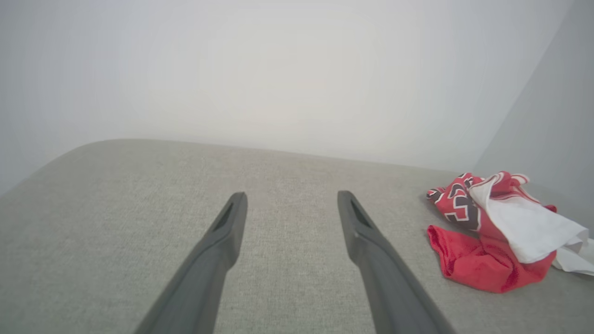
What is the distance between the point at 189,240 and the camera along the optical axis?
235 millimetres

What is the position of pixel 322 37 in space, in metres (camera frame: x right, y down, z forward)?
(0.055, -0.300, 0.484)

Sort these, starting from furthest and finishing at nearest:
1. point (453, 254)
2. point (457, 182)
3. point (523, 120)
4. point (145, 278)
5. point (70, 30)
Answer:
point (523, 120) → point (70, 30) → point (457, 182) → point (453, 254) → point (145, 278)

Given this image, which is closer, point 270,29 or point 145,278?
point 145,278

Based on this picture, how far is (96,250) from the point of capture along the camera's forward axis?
21.3cm

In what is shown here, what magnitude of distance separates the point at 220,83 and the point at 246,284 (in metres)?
0.447

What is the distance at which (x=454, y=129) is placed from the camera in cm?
64.5

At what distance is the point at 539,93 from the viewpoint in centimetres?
62.0

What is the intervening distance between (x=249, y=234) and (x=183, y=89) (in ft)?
1.356

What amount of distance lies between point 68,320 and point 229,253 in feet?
0.621

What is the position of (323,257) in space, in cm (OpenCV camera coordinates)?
(2.9, 8.4, 23.9)

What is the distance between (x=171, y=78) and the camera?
48.7 cm

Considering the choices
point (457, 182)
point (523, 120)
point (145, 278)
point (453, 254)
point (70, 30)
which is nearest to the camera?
point (145, 278)

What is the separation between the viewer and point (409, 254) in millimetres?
257

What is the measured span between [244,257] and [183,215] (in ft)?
0.308

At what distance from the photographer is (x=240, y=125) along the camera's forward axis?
0.560 meters

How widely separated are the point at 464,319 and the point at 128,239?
336mm

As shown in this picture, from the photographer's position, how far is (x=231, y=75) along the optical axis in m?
0.500

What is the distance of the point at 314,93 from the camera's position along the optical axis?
0.543 m

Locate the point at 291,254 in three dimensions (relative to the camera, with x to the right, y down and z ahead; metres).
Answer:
(-0.005, 0.080, 0.237)

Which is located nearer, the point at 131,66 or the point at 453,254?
the point at 453,254

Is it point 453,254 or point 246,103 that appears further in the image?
point 246,103

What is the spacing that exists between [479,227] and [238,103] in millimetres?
501
